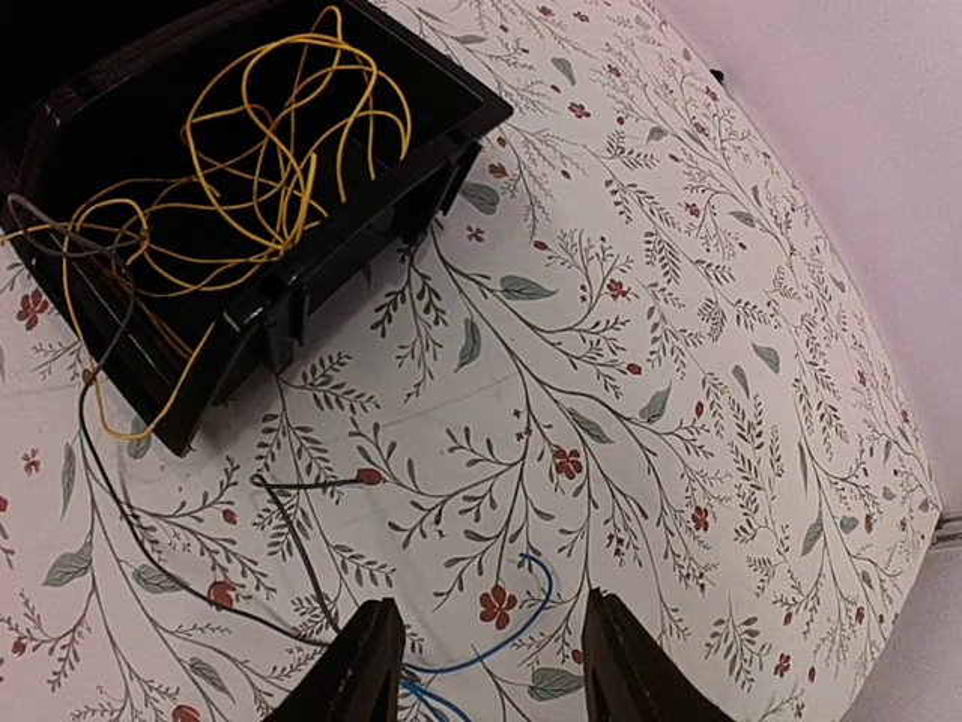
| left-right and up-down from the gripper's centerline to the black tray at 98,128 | 146 mm to the left, 105 mm up |
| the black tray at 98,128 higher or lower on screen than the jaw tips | higher |
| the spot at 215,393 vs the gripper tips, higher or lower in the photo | higher |
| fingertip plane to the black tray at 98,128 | 103 mm |
